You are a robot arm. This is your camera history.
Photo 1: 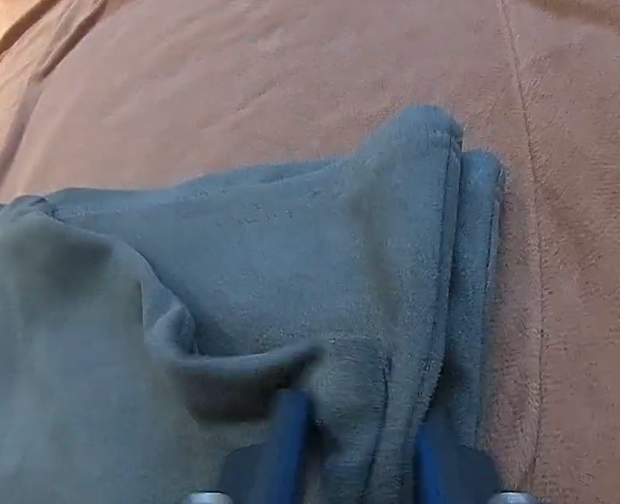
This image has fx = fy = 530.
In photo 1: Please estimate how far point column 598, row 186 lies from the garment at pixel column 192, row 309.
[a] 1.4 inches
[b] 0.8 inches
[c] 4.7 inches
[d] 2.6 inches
c
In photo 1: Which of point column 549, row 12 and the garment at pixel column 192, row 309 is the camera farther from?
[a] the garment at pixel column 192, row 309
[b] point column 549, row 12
b
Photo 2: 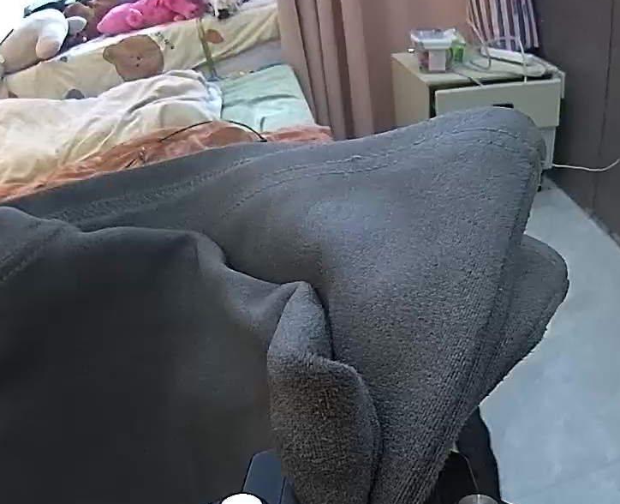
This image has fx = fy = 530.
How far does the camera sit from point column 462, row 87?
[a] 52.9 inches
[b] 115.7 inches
a
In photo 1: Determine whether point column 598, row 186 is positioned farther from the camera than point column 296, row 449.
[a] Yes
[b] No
a
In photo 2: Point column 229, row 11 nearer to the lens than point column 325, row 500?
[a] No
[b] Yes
a
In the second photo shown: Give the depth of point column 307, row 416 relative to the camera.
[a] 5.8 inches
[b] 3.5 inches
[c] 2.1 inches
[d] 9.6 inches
b
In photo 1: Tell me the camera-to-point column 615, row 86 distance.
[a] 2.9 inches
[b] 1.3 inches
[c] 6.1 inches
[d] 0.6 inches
c
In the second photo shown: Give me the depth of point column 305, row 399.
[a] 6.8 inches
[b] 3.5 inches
b
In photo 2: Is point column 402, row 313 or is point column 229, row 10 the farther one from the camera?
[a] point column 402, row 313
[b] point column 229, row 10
b
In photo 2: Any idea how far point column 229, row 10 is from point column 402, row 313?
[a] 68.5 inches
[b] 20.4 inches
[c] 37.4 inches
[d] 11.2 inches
a
